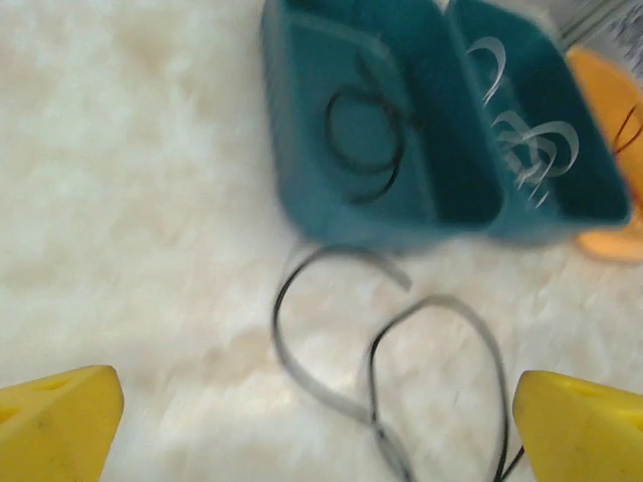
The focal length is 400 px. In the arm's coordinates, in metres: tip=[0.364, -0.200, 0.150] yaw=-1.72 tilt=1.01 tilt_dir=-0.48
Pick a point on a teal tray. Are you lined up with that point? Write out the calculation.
Teal tray: pixel (383, 146)
Spot straight below the gripper: (195, 416)
Gap right in the image ≈ 0.122 m
Gap up in the image ≈ 0.213 m
Image right, in the arm's axes = (cos(yaw), sin(yaw)) = (cos(-1.72), sin(-1.72)) = (-0.149, -0.989)
Image up, in the arm's axes = (-sin(yaw), cos(yaw)) = (0.989, -0.149)
Move = gap right * image right + gap up * image up = 0.122 * (-0.149, -0.989) + 0.213 * (0.989, -0.149) = (0.192, -0.152) m
Goal = tip + move = (0.364, -0.200) + (0.192, -0.152) = (0.556, -0.352) m
Length of the move = sqrt(0.192^2 + (-0.152)^2) = 0.245 m
Lined up (within 0.02 m)? 0.245 >= 0.02, so no
